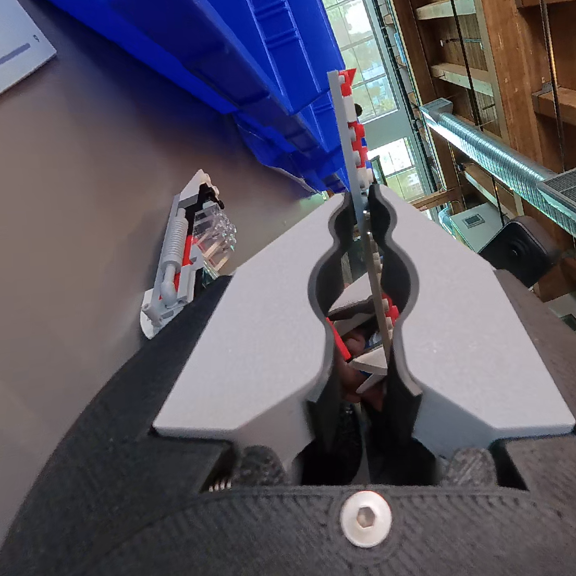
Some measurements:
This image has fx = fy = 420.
Looking through the camera, the long grey plate located at (x=346, y=131) is about five inches away.
The point at (x=508, y=60) sits deeper in the scene than the point at (x=210, y=193), by one hundred fifty-nine inches.
As the crow flies, the point at (x=426, y=505) to the long grey plate located at (x=346, y=131) is four inches.
In this image, the depth of the point at (x=181, y=226) is roughly seven inches.
Going straight from the point at (x=231, y=269) to the point at (x=210, y=193) covers two inches.
A string stretched from the point at (x=181, y=226) to the point at (x=148, y=333) would measure two inches.
Between the point at (x=148, y=333) and the point at (x=559, y=402), the more distant from the lens is the point at (x=148, y=333).
The straight-line distance between the point at (x=508, y=60) and the point at (x=559, y=402) is two hundred twenty inches.
